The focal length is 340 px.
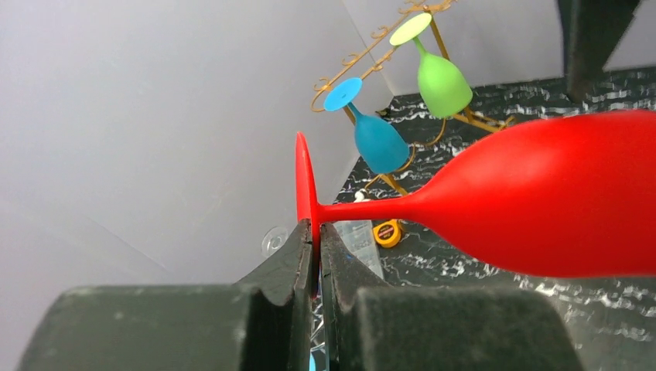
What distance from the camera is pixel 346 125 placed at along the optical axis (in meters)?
0.958

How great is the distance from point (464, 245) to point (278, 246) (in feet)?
1.357

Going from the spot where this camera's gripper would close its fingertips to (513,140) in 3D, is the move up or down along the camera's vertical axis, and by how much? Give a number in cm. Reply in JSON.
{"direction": "up", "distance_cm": 3.9}

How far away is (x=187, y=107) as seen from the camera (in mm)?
639

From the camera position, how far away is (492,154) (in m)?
0.146

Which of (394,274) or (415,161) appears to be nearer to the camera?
(394,274)

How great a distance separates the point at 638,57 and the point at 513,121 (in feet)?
0.809

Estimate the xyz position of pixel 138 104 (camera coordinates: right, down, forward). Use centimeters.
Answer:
(-32.0, -14.6, 57.8)

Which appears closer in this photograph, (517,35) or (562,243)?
(562,243)

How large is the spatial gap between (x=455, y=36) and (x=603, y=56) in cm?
68.7

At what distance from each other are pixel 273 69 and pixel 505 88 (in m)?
0.582

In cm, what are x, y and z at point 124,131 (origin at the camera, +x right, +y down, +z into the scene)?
(-33.7, -9.9, 56.7)

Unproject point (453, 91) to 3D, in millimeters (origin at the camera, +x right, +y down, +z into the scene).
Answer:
(234, -172, 590)

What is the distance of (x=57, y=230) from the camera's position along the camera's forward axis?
0.512 meters

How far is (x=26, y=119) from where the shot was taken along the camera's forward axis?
479 mm

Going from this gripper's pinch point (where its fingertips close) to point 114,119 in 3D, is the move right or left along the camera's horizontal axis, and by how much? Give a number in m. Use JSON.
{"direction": "left", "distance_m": 0.344}

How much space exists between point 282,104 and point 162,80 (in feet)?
0.902

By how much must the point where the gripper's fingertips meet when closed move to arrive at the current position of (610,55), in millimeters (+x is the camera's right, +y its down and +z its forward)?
(183, -101, 57)

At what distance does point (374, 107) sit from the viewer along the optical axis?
1.035 m

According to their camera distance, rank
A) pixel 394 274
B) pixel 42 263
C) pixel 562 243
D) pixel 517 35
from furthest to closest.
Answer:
pixel 517 35 > pixel 394 274 > pixel 42 263 > pixel 562 243

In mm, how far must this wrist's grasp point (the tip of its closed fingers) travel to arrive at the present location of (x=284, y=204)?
674

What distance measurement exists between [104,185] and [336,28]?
679 millimetres

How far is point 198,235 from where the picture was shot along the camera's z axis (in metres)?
0.671

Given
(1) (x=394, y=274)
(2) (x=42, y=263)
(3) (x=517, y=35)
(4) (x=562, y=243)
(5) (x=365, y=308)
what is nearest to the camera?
(5) (x=365, y=308)

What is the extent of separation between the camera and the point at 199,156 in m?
0.663

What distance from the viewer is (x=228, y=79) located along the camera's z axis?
2.276 feet
